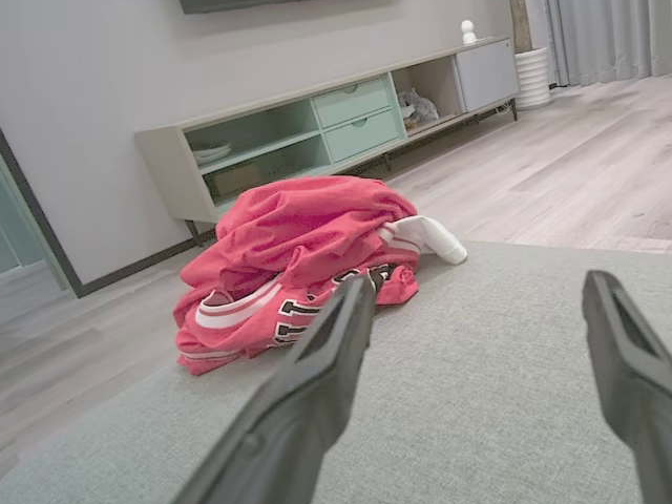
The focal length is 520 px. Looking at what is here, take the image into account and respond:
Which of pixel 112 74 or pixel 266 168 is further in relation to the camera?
pixel 266 168

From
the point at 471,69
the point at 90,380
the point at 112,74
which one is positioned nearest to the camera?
the point at 90,380

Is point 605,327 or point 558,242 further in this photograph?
point 558,242

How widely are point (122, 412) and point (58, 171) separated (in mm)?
1857

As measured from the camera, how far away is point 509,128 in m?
2.808

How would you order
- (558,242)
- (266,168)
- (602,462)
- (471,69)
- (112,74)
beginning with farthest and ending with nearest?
(471,69) → (266,168) → (112,74) → (558,242) → (602,462)

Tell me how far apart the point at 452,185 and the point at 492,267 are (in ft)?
5.568

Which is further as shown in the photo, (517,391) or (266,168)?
(266,168)

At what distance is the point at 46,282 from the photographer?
259.6 centimetres

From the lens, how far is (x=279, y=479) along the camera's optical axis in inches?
2.83

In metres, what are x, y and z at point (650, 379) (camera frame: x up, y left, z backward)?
(-0.019, -0.045, -0.067)

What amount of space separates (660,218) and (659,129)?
3.276ft

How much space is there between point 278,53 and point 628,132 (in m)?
1.622

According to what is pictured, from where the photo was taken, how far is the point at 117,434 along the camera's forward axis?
1.469ft

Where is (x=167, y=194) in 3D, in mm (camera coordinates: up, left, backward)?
(225, 637, -2254)

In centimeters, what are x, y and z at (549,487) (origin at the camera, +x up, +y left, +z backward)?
(-11.1, -9.7, -22.5)

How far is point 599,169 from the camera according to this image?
1.749 metres

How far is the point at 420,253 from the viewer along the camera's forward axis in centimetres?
57.3

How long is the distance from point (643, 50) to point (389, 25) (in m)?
1.808

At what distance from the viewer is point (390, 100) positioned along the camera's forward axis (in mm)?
2421

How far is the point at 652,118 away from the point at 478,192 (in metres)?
1.036

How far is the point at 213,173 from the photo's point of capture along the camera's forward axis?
2282 mm

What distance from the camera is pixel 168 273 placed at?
7.011 feet
